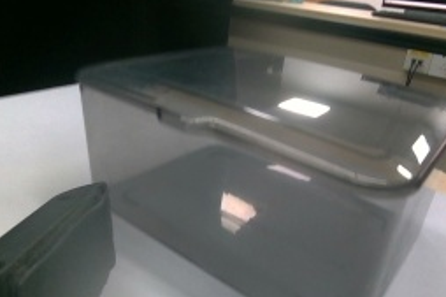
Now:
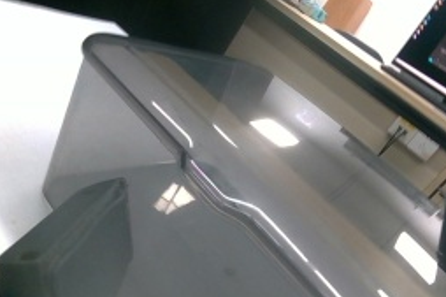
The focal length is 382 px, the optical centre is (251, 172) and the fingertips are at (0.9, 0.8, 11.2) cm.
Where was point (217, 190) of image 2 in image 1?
[183, 120]
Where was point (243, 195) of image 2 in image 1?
[203, 114]
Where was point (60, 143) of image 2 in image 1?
[91, 159]
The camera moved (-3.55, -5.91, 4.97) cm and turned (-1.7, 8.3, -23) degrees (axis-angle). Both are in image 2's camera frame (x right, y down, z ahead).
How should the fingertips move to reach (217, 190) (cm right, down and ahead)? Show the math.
Match in image 1: (183, 120)
Lens distortion: small
Without the rotation = (183, 120) rotated by (1.7, -8.3, 23) degrees = (154, 72)
Shift in y = 72 - 190 = -118 px
Pixels from centre = 72 - 172 = -100 px
Depth = (focal length * move down - pixels from centre * move ahead) / shift = (382 * (-5.91) - (-100) * 4.97) / (-118) = (-2257.62 - (-497)) / (-118) = -1760.62 / (-118) = 14.9 cm
Right of the camera = (x - centre x) * depth / focal length = (217 - 251) * 14.9 / 382 = -1.3 cm
Down from the camera = (y - centre y) * depth / focal length = (190 - 172) * 14.9 / 382 = 0.7 cm
From the fingertips = (right, down, depth) - fingertips = (-1.3, 0.7, 14.9) - (0.9, 0.8, 11.2) = (-2.2, -0.1, 3.7) cm
Would the fingertips close on that exact spot? no
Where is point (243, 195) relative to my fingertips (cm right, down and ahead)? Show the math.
Match in image 1: (203, 114)
Lens distortion: small
Without the rotation = (203, 114) rotated by (1.7, -8.3, 23) degrees = (176, 75)
Shift in y = 75 - 195 = -120 px
Pixels from centre = 75 - 172 = -97 px
Depth = (focal length * move down - pixels from centre * move ahead) / shift = (382 * (-5.91) - (-97) * 4.97) / (-120) = (-2257.62 - (-482.09)) / (-120) = -1775.53 / (-120) = 14.8 cm
Right of the camera = (x - centre x) * depth / focal length = (243 - 251) * 14.8 / 382 = -0.3 cm
Down from the camera = (y - centre y) * depth / focal length = (195 - 172) * 14.8 / 382 = 0.9 cm
From the fingertips = (right, down, depth) - fingertips = (-0.3, 0.9, 14.8) - (0.9, 0.8, 11.2) = (-1.2, 0.1, 3.6) cm
Would the fingertips close on that exact spot? no
